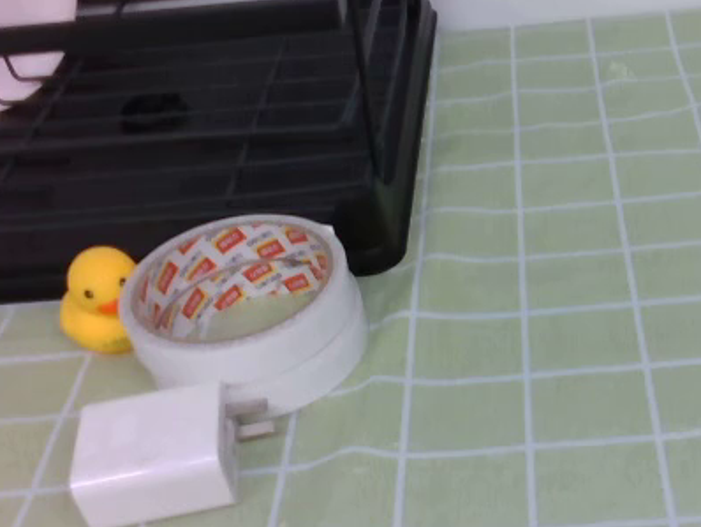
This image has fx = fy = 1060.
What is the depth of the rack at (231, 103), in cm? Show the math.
Physical size ~ 22.4 cm
Opposite edges: (23, 100), (423, 100)
Size in the image = 423 - 23 = 400 px
Depth = focal length * physical size / size in the image = 1060 * 22.4 / 400 = 59.4 cm
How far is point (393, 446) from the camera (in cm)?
40.5
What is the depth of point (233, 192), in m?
0.50
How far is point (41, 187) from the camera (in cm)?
49.8
